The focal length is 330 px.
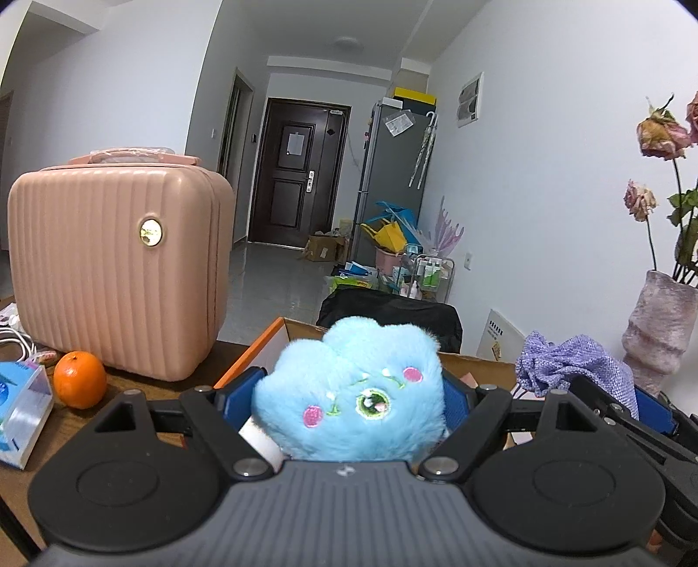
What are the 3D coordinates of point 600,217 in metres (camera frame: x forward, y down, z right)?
(0.744, -0.225, 0.759)

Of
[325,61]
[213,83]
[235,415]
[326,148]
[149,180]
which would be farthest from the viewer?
[326,148]

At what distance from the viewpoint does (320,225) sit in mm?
4567

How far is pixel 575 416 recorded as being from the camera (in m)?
0.078

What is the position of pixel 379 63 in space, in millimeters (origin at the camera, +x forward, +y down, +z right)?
(3349, -2859, 403)

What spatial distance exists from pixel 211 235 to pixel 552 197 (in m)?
1.161

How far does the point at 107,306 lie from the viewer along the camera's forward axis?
0.275 meters

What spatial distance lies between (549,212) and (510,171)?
395 mm

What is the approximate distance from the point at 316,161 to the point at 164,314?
14.401 ft

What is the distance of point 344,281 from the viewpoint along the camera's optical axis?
8.419 ft

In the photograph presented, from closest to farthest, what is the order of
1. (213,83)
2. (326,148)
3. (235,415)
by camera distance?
(235,415)
(213,83)
(326,148)

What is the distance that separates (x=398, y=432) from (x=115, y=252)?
0.300 meters

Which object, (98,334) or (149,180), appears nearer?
(149,180)

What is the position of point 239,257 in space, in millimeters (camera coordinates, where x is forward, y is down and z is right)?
(3714, -412, -1282)

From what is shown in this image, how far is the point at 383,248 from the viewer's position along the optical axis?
2.592m

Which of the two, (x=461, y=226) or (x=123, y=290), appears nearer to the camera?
(x=123, y=290)

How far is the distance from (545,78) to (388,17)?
2049 millimetres

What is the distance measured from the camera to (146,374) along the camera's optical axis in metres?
0.305

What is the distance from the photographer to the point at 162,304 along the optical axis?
0.916ft

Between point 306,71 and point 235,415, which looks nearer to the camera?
point 235,415

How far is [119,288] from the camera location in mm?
270

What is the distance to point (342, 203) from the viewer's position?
14.670 feet

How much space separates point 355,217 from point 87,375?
110.21 inches
